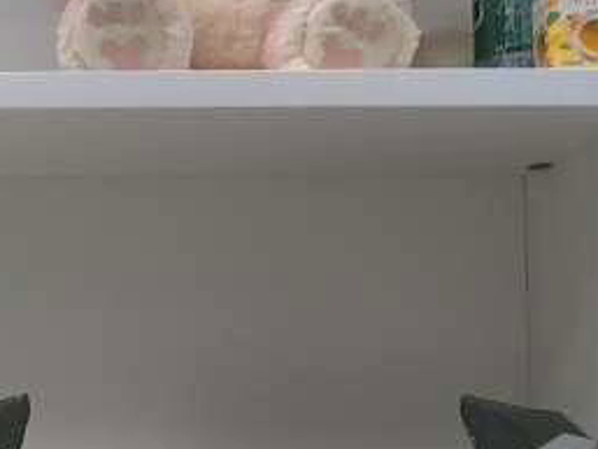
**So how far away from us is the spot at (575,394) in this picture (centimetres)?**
56.8

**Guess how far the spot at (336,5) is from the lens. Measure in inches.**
17.8

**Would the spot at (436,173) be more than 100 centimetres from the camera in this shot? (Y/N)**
N

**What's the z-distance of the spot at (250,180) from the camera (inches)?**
25.8

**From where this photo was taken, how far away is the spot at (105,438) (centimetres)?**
63.6

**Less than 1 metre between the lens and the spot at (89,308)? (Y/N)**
Y

